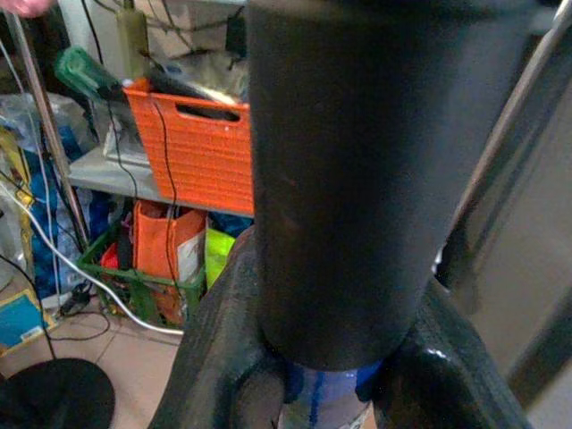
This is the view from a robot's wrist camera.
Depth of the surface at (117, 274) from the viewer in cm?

82.7 centimeters

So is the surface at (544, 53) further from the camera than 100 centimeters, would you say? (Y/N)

N

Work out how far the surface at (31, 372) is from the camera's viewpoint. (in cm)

86.6 centimeters

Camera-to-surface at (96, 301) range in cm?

102.4 centimeters

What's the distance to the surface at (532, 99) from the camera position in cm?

51.0 centimeters

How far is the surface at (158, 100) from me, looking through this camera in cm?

56.2 centimeters

